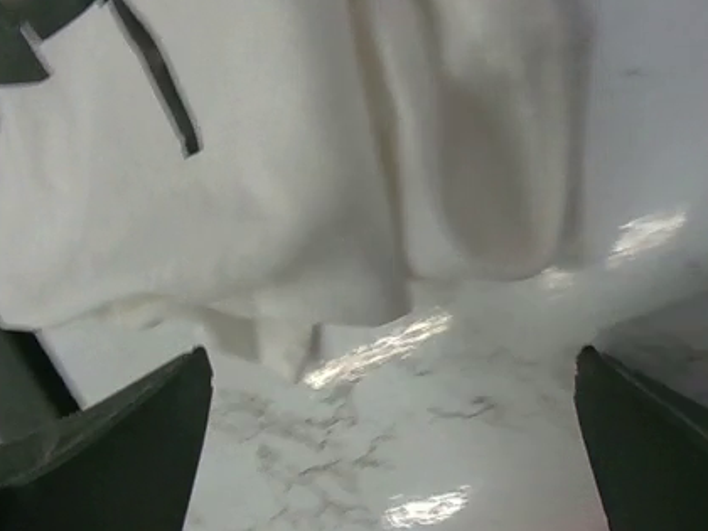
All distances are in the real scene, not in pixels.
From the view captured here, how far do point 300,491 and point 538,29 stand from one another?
187 millimetres

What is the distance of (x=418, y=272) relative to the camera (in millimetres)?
165

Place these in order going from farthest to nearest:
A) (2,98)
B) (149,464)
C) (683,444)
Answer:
1. (2,98)
2. (149,464)
3. (683,444)

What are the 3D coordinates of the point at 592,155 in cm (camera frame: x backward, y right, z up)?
(-13.2, 4.9, 2.2)

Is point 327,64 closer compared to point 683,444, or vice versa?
point 683,444

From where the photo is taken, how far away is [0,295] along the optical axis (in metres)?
0.250

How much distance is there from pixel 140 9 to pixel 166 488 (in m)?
0.104

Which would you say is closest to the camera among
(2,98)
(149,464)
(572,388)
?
(149,464)

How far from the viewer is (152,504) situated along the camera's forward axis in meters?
0.118

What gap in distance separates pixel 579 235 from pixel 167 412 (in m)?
0.092

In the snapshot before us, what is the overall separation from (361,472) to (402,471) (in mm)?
19

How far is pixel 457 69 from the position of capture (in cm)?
14.5

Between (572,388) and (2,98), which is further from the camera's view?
(2,98)

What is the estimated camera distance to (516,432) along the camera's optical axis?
0.560 feet

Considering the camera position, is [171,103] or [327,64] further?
[171,103]

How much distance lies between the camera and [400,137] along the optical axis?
0.481 feet

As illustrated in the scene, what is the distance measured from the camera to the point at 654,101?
0.121 m

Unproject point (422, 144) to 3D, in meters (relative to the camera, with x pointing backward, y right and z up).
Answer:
(-0.147, 0.015, 0.027)

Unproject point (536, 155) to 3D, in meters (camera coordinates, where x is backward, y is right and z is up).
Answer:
(-0.140, 0.039, 0.024)

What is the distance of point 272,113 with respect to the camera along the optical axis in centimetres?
14.0

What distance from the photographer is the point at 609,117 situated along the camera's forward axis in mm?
127

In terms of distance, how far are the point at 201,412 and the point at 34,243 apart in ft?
0.369

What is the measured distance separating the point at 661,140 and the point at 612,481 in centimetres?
6.8
